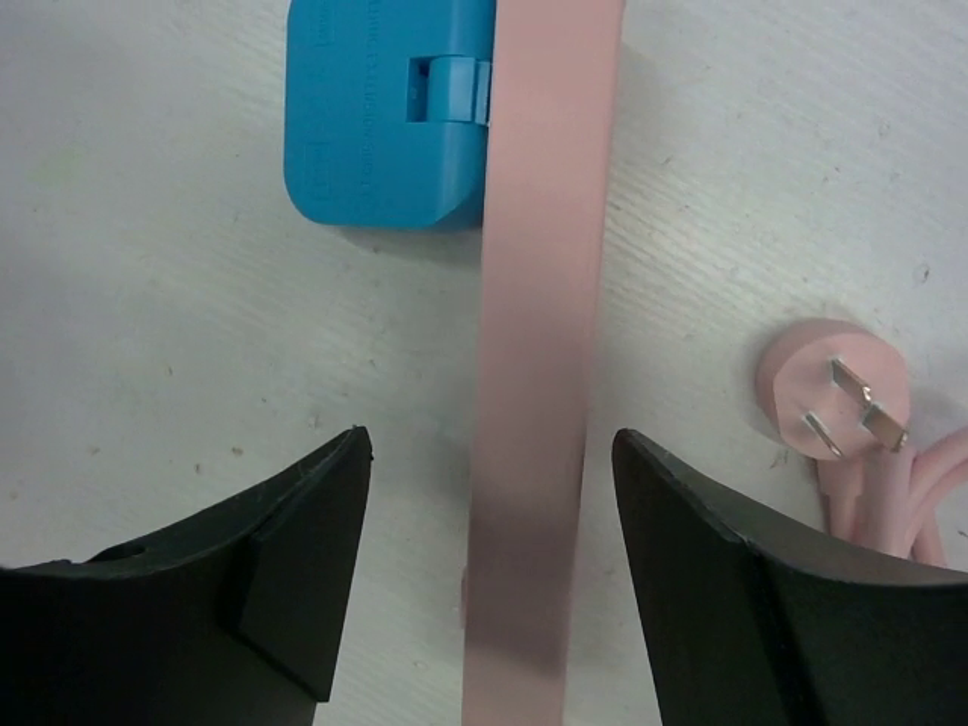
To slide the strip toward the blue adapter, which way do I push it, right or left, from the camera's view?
left
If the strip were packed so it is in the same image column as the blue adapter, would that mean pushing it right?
no
